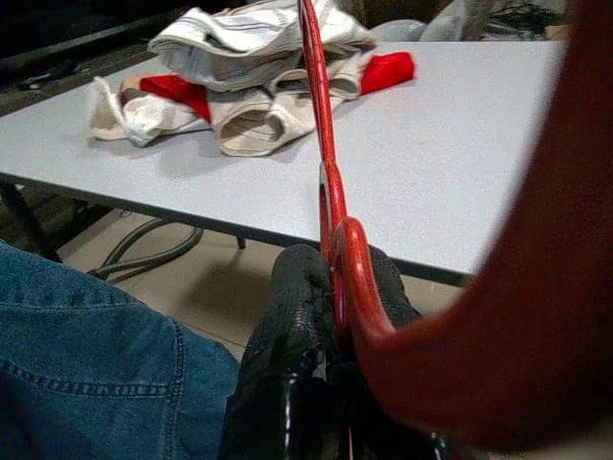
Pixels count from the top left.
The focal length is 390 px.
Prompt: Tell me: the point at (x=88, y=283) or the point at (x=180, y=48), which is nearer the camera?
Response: The point at (x=88, y=283).

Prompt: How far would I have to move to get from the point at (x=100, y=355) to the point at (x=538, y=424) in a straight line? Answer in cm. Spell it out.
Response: Twenty-nine centimetres.

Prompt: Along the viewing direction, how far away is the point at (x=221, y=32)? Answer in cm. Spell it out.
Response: Forty-seven centimetres.

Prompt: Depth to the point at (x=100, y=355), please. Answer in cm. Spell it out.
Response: Twenty-seven centimetres.

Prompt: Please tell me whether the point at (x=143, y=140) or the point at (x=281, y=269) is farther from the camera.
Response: The point at (x=143, y=140).

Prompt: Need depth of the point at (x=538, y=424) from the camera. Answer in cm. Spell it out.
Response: Four centimetres.

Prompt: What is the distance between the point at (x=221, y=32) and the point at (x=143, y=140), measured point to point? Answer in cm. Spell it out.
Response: Seventeen centimetres.

